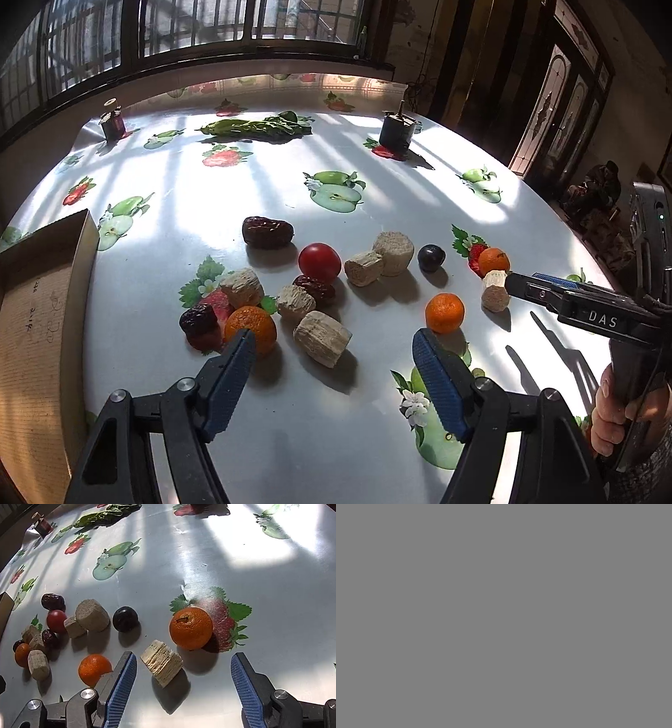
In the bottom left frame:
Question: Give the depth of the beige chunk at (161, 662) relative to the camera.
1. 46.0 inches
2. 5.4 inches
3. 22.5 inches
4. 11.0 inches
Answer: 2

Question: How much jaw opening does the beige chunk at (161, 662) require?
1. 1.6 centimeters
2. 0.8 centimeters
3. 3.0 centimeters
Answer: 3

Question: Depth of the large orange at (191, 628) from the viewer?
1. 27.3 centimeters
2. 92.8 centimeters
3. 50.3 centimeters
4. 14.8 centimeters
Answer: 4

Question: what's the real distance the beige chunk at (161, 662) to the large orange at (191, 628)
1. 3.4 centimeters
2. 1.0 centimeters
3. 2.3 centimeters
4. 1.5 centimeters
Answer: 1

